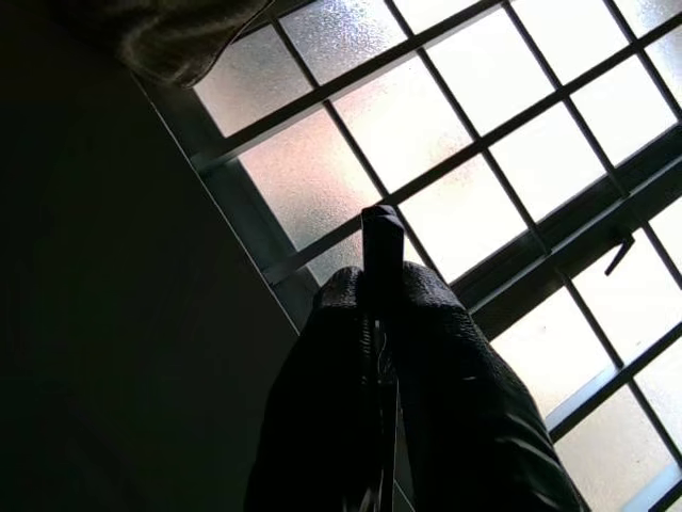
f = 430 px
[request] How far is the spot at (461, 320) from me, looking through this camera? (Unit: inches)
[reply] 2.9 inches
[request] How far is the spot at (334, 278) from me, looking through this camera? (Unit: inches)
[reply] 3.9 inches
[request] Tell me the distance between the spot at (461, 320) and the spot at (334, 278). (Unit: inches)
[reply] 1.4 inches
